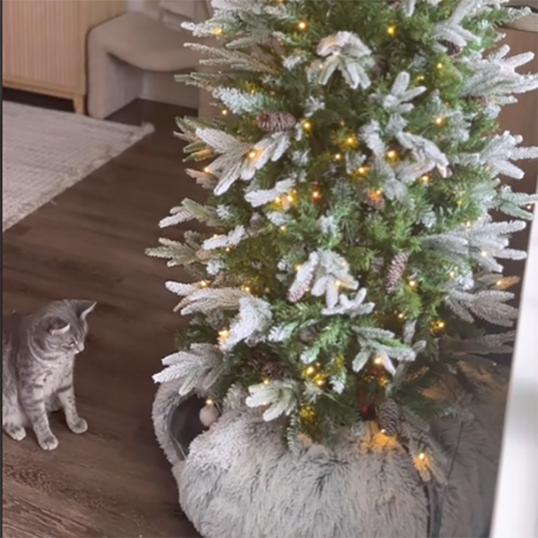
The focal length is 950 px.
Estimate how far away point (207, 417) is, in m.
1.91
